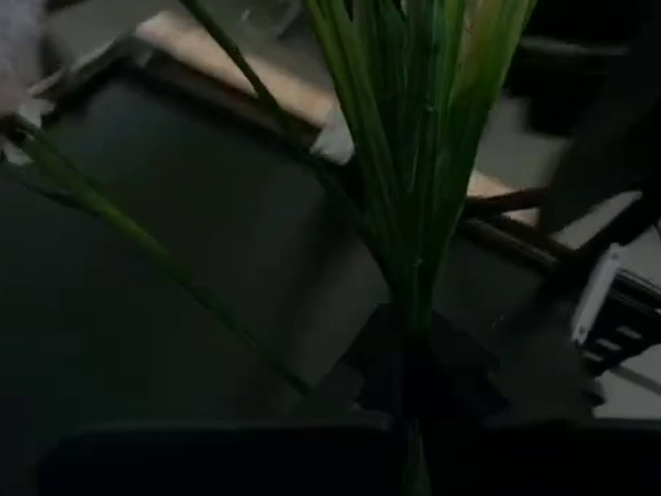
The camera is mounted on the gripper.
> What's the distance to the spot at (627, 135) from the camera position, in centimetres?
approx. 12.5 cm
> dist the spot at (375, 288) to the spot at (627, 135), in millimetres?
approx. 426 mm
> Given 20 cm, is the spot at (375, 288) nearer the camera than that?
no
